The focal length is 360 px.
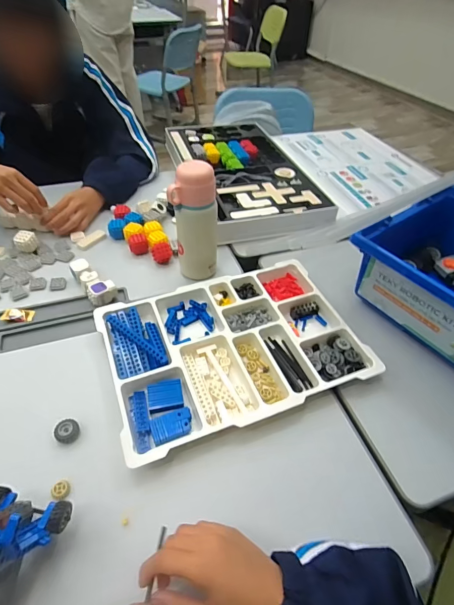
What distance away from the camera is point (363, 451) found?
0.471m

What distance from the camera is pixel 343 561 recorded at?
34.9cm

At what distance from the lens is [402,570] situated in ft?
1.148

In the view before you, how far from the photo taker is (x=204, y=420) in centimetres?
46.6

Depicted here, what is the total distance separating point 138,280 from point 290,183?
0.448 m

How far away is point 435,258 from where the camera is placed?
27.63 inches

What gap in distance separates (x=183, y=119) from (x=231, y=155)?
1.965 metres

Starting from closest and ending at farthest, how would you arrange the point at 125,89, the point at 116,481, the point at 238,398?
the point at 116,481, the point at 238,398, the point at 125,89

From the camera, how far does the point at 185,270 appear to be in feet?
2.192

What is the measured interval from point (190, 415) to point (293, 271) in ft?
1.098

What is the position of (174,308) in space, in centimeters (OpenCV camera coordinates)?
(-8.9, 1.1, 61.2)

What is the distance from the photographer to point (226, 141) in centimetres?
102.9

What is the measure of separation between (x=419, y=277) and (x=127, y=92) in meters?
2.099

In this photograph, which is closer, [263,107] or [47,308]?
[47,308]

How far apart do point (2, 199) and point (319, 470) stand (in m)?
0.716

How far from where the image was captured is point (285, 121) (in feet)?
4.438

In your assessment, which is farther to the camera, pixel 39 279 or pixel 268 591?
pixel 39 279

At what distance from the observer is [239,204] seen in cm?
79.6

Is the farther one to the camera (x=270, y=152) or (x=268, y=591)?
(x=270, y=152)

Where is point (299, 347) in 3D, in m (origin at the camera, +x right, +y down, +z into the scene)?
(0.111, 0.068, 0.548)

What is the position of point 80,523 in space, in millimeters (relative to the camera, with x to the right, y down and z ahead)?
(-162, 245, 398)

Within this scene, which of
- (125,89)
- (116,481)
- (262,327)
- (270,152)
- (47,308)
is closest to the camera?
(116,481)

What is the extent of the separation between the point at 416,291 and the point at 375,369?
5.35 inches
